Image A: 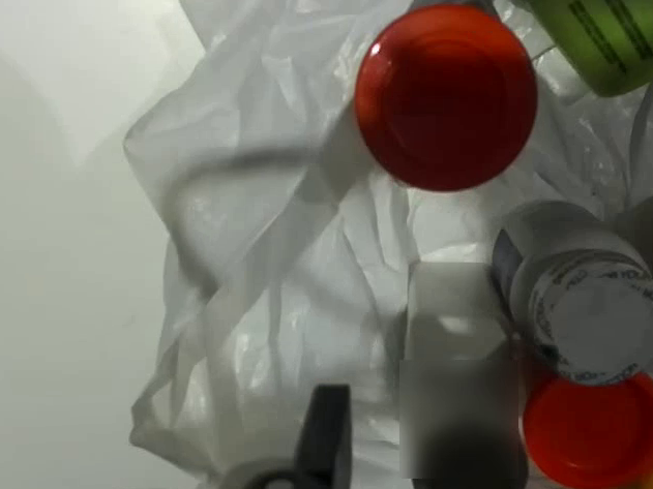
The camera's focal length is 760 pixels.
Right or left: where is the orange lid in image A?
Right.

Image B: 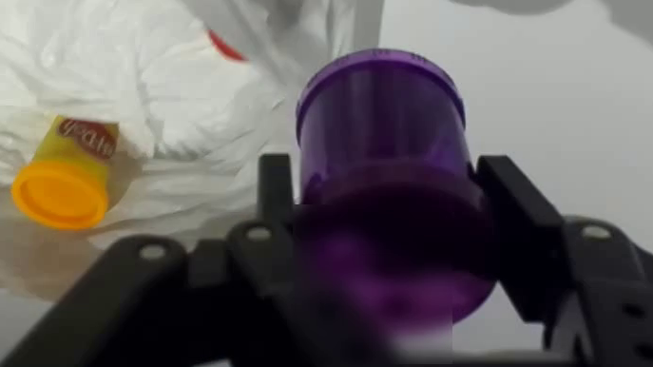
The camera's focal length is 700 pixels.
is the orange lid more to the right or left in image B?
Left.

